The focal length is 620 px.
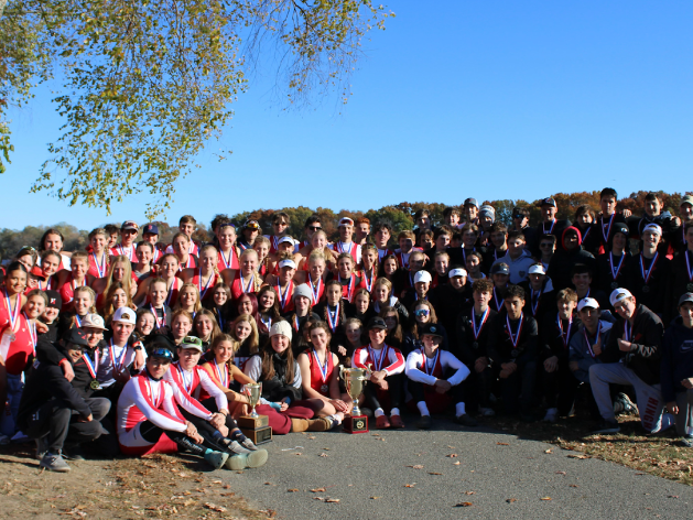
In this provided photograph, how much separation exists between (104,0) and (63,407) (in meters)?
7.23

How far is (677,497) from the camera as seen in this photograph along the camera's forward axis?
508cm

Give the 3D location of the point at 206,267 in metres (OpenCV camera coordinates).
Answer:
(-1.88, 0.10, 8.25)

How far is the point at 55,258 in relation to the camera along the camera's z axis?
24.0ft

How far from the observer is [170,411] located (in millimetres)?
5813

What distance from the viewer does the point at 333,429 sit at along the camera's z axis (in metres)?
7.21

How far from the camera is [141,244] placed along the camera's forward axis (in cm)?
815

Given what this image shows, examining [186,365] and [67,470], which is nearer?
[67,470]

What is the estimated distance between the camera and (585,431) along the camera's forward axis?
7069 millimetres

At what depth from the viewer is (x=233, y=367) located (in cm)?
716

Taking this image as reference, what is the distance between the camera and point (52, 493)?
462 cm

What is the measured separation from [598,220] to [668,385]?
3214mm

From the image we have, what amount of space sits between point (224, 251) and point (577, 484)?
217 inches

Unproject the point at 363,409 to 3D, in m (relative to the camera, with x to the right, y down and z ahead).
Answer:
(0.20, 1.85, 7.71)

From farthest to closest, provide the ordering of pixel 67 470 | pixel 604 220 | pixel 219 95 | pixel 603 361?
1. pixel 219 95
2. pixel 604 220
3. pixel 603 361
4. pixel 67 470

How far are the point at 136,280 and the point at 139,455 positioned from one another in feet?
9.29

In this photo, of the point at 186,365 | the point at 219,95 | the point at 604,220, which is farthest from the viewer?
the point at 219,95

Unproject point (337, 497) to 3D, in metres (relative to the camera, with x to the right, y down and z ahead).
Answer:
(-0.07, 1.88, 4.92)

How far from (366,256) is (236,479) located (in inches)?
170

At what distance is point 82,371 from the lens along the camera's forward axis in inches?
229

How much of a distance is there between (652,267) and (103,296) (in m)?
6.85

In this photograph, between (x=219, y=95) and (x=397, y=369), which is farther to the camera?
(x=219, y=95)

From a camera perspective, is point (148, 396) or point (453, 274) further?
point (453, 274)
